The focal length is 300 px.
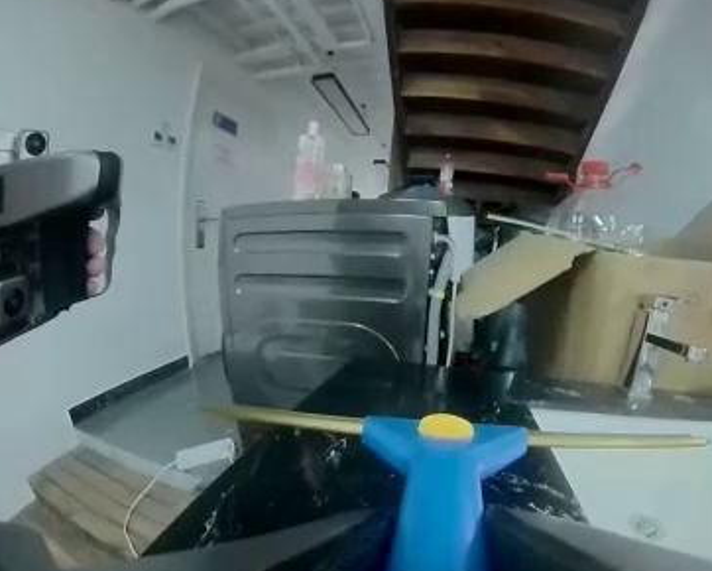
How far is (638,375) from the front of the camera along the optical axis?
0.319 meters

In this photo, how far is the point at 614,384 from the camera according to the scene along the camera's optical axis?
1.218 feet

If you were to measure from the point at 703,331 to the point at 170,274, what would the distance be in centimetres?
243.6

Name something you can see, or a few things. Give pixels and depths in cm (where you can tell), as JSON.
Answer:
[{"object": "appliance", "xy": [325, 284], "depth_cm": 65.9}, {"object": "box", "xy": [695, 304], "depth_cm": 30.1}, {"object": "dark counter", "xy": [284, 453], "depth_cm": 23.6}, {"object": "squeegee", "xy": [443, 445]}]

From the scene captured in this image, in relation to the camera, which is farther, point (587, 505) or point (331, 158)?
point (331, 158)

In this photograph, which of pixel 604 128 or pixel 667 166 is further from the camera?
pixel 604 128

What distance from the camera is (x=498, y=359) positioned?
1.271 meters

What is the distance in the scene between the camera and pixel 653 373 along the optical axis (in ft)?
0.996

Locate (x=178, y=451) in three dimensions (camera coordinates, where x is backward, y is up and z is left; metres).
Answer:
(-1.049, -0.606, 0.753)

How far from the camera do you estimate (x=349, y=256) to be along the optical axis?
0.641 m

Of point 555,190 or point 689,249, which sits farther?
point 555,190

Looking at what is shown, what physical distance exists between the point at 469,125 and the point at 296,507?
224.6 centimetres

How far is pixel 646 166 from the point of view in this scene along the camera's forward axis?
1.048 meters

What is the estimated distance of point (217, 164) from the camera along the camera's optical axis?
2.267m

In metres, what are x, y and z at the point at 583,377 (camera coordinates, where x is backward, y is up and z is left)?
(-0.425, -0.155, -0.417)

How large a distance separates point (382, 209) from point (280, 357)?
0.400m

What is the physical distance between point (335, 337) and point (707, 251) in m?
1.095

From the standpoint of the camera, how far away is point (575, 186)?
58.8cm
